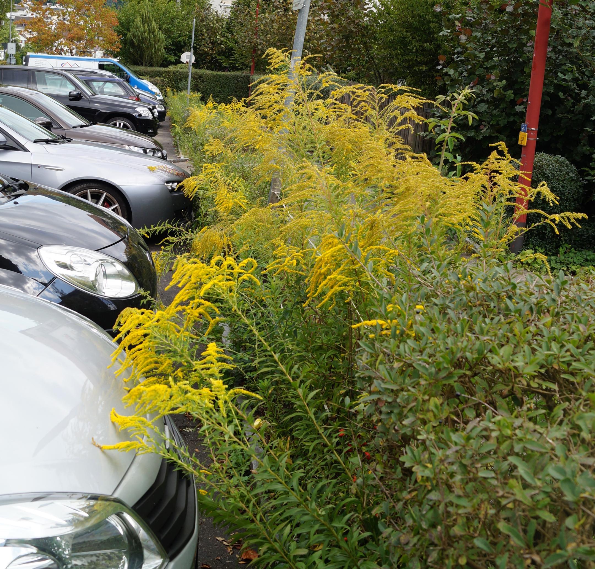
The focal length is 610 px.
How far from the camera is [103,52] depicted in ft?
134

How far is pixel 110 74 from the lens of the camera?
20.0 meters

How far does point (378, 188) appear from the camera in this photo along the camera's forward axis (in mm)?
3027

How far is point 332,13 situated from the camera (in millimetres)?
16391

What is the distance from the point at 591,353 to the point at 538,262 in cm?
161

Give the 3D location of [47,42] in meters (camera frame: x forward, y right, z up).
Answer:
(36.22, -14.81, 14.29)

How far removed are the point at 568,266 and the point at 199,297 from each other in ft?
20.6

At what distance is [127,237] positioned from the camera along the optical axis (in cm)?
477

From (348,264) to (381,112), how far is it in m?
2.32

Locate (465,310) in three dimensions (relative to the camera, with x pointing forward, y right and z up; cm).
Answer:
(200, 55, -8)

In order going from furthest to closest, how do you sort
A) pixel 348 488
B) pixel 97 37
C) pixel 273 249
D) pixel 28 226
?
pixel 97 37, pixel 28 226, pixel 273 249, pixel 348 488

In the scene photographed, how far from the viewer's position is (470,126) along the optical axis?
360 inches

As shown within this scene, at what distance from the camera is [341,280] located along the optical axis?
215 centimetres

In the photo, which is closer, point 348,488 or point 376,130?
point 348,488

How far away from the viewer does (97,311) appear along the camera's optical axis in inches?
156

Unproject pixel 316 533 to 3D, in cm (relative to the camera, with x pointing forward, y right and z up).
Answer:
(209, 7, -85)

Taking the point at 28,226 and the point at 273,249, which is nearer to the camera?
the point at 273,249

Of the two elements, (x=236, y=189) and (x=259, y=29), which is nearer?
(x=236, y=189)

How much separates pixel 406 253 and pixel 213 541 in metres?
1.67

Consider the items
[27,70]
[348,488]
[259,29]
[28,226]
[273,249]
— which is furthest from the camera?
[259,29]

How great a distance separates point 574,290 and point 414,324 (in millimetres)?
716

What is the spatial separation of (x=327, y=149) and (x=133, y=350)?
6.73 feet

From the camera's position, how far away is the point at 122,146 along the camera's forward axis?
32.2ft
